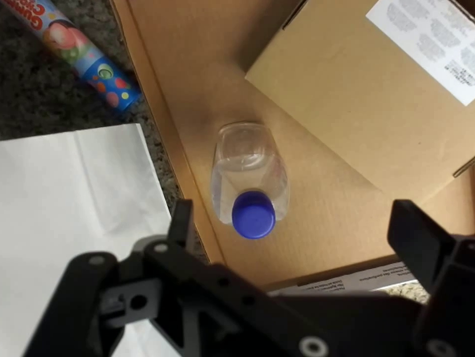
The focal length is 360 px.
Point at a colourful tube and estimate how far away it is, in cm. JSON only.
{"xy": [90, 64], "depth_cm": 35.8}
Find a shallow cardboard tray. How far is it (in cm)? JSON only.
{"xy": [313, 238], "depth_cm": 45.8}
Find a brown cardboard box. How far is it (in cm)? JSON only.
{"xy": [377, 109], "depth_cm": 35.4}
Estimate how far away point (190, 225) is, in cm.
13.4
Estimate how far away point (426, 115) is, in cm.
34.8
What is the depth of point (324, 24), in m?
0.332
